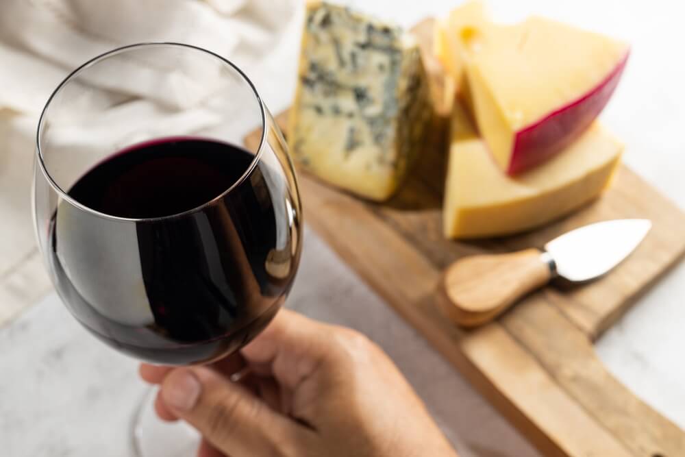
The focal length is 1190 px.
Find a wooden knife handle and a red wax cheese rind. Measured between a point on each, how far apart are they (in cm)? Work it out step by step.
Wooden knife handle: at (490, 284), depth ≈ 60.0 cm
Red wax cheese rind: at (562, 125), depth ≈ 63.1 cm
Gap in the image plane ≈ 9.3 cm
Depth gap = 63.1 - 60.0 = 3.1 cm
Straight-line distance = sqrt(gap in the image plane^2 + depth gap^2) = sqrt(9.3^2 + 3.1^2) = 9.8 cm
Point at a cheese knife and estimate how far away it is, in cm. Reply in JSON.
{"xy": [535, 268], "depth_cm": 60.8}
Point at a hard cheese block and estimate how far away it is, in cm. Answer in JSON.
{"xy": [522, 192], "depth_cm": 63.4}
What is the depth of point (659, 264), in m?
0.633
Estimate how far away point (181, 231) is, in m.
0.437
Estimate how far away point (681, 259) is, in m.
0.649
